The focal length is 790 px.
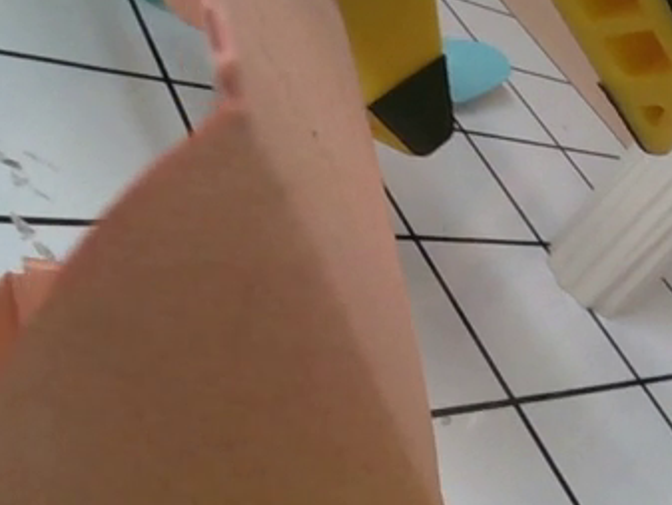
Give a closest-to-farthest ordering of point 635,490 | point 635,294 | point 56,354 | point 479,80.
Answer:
point 56,354
point 635,490
point 635,294
point 479,80

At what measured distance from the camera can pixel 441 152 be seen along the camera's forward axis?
18.66 inches

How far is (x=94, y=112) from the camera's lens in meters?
0.35

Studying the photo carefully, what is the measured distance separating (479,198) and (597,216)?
7.3 cm

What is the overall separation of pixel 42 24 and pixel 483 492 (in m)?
0.28

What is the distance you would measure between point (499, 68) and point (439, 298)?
245mm

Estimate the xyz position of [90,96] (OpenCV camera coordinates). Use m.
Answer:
(-0.105, -0.067, 0.356)

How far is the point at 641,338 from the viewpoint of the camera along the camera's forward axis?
428 mm

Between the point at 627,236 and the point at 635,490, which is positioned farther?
the point at 627,236

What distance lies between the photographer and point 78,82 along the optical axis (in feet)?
1.18

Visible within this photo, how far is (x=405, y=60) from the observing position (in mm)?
198

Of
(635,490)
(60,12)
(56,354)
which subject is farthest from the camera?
(60,12)

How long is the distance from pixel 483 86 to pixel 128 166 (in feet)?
0.93

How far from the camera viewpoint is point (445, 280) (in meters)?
0.38

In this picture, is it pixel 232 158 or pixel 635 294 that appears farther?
pixel 635 294

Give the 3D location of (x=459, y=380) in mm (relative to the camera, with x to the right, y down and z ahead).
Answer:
(53, 55, 331)

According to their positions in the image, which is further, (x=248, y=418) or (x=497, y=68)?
(x=497, y=68)

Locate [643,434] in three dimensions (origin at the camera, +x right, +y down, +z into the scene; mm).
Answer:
(149, 88, 365)

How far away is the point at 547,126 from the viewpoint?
0.58 m

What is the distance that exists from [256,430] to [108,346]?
0.01 meters

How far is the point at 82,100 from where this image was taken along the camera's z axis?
0.35 m

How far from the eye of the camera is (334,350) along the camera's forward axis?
0.05 metres
